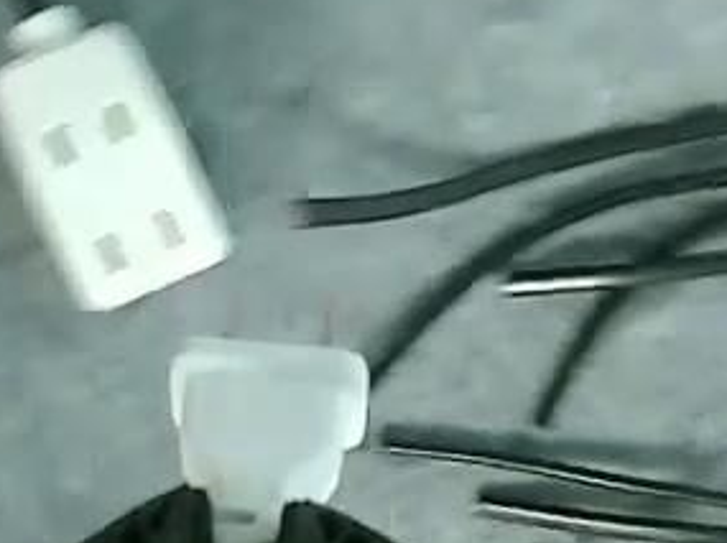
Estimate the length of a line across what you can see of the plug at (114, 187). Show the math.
Physical span ≈ 5.6 cm
Opposite edges: (31, 19), (164, 286)
Span in the image = √((164 − 31)² + (286 − 19)²) = 298 px
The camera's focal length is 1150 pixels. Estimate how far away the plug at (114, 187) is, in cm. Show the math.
Distance = focal length × physical span ÷ span in the image = 1150 × 5.6 ÷ 298 = 21.6 cm
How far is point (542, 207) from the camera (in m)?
0.241
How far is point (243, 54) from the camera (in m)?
0.230
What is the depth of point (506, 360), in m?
0.243
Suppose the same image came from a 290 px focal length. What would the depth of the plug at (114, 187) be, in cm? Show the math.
Distance = focal length × physical span ÷ span in the image = 290 × 5.6 ÷ 298 = 5.4 cm
